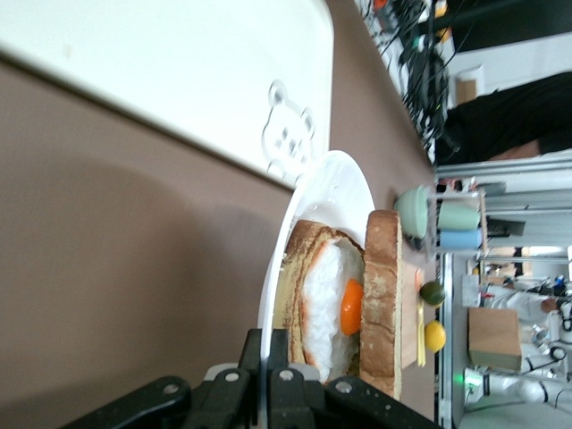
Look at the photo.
**Question:** Is the gap between the camera and pixel column 114, row 171 smaller than 40 cm? Yes or no?
**Answer:** yes

**Question:** Of pixel column 380, row 365 and pixel column 550, row 164, which one is farther from the camera?
**Answer:** Pixel column 550, row 164, it's more distant.

**Question:** Where along the depth axis is pixel column 508, row 96, counting from the camera?
**Answer:** Approximately 164.2 cm.

**Question:** If I'm looking through this camera, how far away is pixel column 88, row 184?
**Answer:** Around 19.9 cm.

**Question:** Give the depth of pixel column 207, row 132 relative to the camera.
**Answer:** 28.0 cm or so.

**Question:** Estimate how far from the lens pixel column 298, row 41 is.
**Answer:** Close to 41.4 cm.

